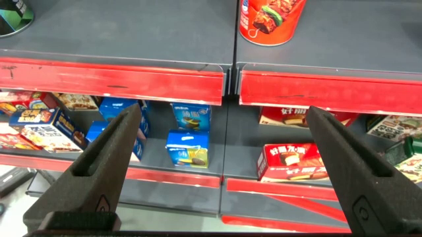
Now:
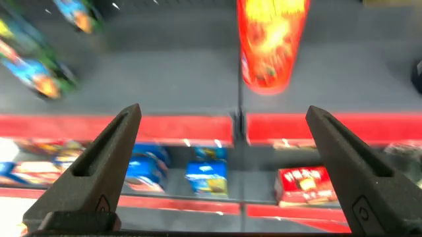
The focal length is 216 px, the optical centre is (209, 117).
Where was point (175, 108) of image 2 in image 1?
[157, 58]
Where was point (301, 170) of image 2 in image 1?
[287, 146]
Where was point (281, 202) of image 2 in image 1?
[263, 177]
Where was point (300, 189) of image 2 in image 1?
[284, 165]
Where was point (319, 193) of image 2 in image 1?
[303, 170]
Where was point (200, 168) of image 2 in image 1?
[181, 138]
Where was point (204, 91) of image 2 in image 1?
[193, 42]
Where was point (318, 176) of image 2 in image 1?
[303, 152]
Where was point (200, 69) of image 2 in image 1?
[190, 17]
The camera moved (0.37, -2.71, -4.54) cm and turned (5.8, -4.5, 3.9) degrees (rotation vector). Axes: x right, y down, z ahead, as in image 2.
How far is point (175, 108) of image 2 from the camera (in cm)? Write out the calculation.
In image 1: (157, 58)
Lens distortion: small
Corrected for the turn = (157, 58) rotated by (-5.8, 4.5, -3.9) degrees = (173, 85)
Shift in y = 85 - 108 = -23 px
Pixels from centre = 85 - 117 = -32 px
Depth = (focal length · move down - pixels from centre · move ahead) / shift = (216 · (-2.71) - (-32) · (-4.54)) / (-23) = (-585.36 - 145.28) / (-23) = -730.64 / (-23) = 31.8 cm
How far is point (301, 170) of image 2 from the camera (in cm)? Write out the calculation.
In image 1: (287, 146)
Lens distortion: small
Corrected for the turn = (287, 146) rotated by (-5.8, 4.5, -3.9) degrees = (311, 164)
Shift in x = 311 - 301 = 10 px
Pixels from centre = 311 - 209 = 102 px
Depth = (focal length · move right - pixels from centre · move ahead) / shift = (216 · 0.37 - 102 · (-4.54)) / 10 = (79.92 - (-463.08)) / 10 = 543 / 10 = 54.3 cm
